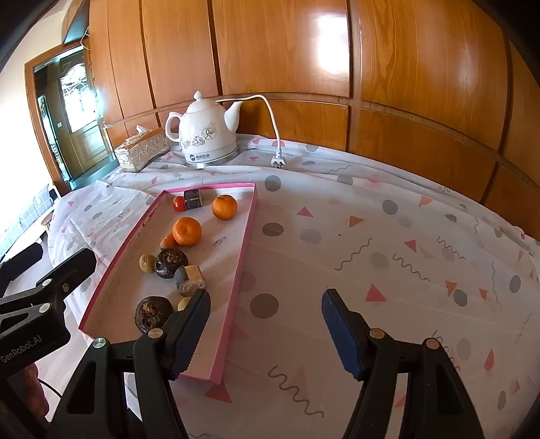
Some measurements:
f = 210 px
the depth move for the dark wrinkled fruit at column 154, row 310 to reach the pink-rimmed tray at column 220, row 253, relative to the camera, is farther
Vertical direction of the orange at column 223, row 205 from the dark wrinkled fruit at column 154, row 310 in the frame: up
the orange at column 223, row 205 is the destination; in depth from the camera, the dark wrinkled fruit at column 154, row 310 goes farther
